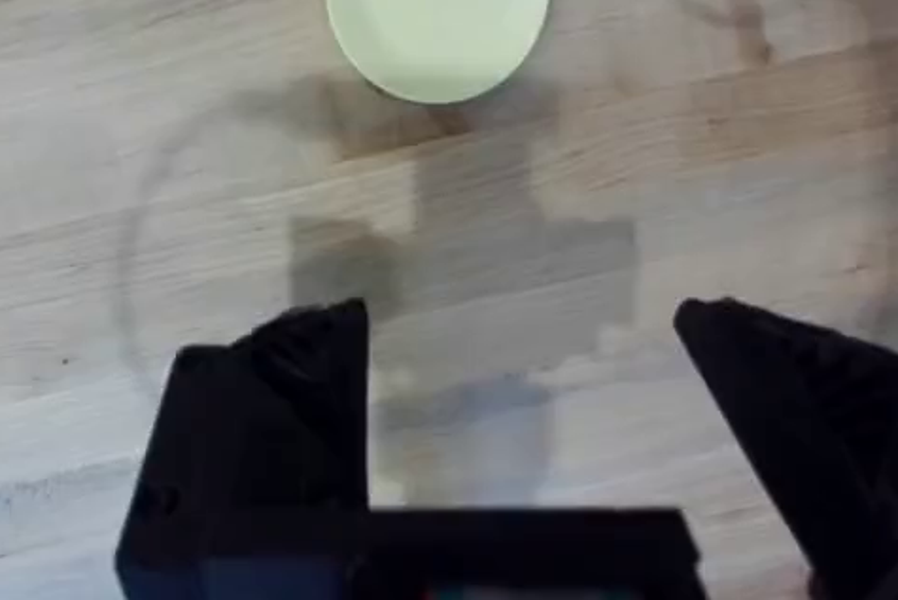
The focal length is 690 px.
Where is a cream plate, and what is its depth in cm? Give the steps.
Pixel: (437, 4)
Edge pixels: (328, 11), (547, 11)
Span in the image = 547 - 328 = 219 px
Real span ≈ 11.4 cm
Distance from the camera = focal length × real span / span in the image = 690 × 11.4 / 219 = 35.9 cm
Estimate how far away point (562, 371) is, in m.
0.39
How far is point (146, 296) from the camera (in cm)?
38.5
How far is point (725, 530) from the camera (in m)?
0.41
